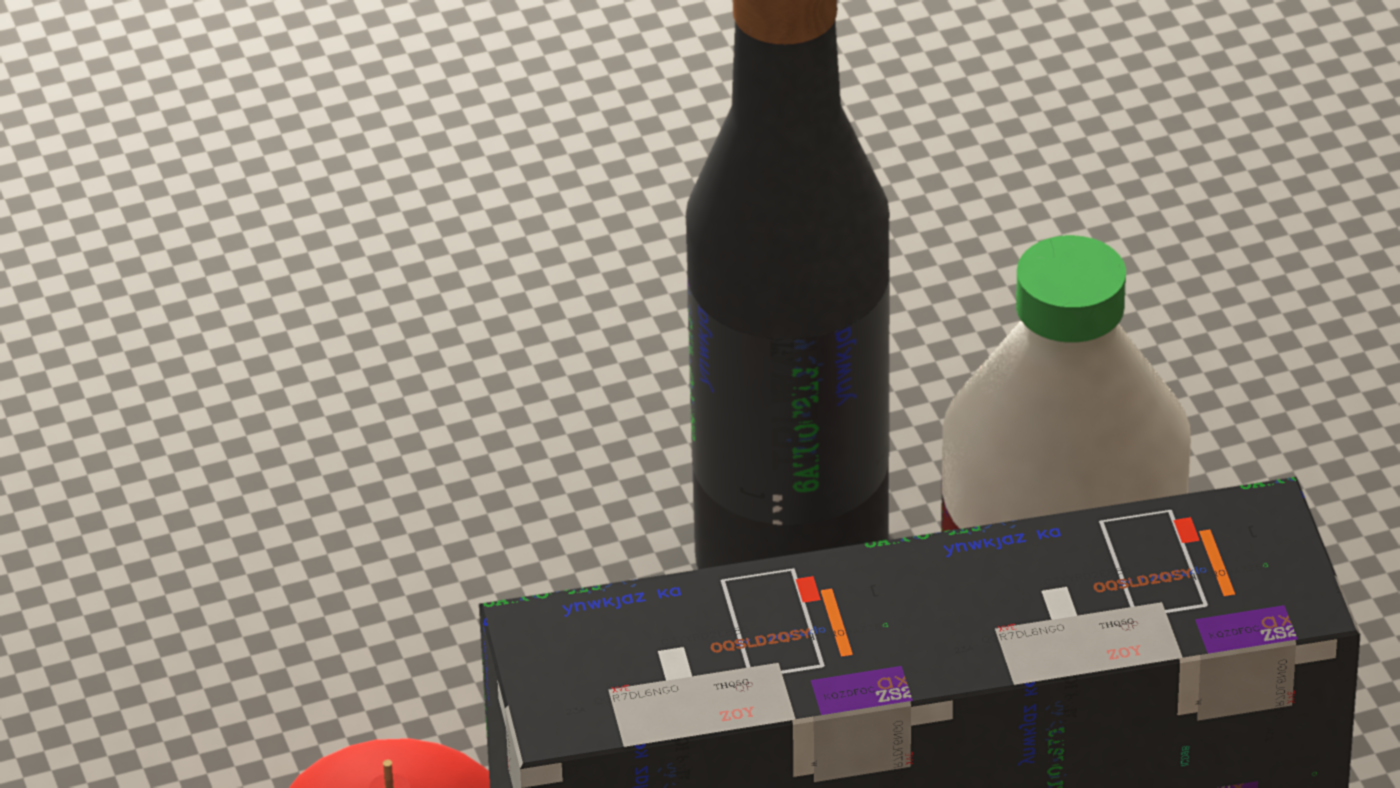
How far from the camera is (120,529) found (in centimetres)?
187.4

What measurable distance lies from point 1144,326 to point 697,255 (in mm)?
226

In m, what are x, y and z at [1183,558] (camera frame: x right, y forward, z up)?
(0.113, 1.410, -0.039)

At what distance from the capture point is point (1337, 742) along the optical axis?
4.641ft

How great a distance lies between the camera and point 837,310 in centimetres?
175.9

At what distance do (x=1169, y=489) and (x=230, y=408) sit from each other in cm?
36.7

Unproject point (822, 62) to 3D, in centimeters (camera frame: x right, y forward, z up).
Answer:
(3.5, 171.6, 9.4)

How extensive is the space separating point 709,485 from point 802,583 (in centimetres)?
41.4

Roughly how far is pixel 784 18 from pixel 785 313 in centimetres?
9.9

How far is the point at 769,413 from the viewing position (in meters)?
1.782

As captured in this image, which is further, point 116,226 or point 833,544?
point 116,226

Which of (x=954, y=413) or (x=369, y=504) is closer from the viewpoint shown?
(x=954, y=413)

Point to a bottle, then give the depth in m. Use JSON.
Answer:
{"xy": [787, 305], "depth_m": 1.752}

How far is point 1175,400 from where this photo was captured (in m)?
1.693

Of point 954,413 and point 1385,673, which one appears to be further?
point 1385,673

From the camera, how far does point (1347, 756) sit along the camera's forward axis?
141.8 cm

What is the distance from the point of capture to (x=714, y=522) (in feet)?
5.994

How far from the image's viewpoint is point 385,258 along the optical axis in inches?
77.41
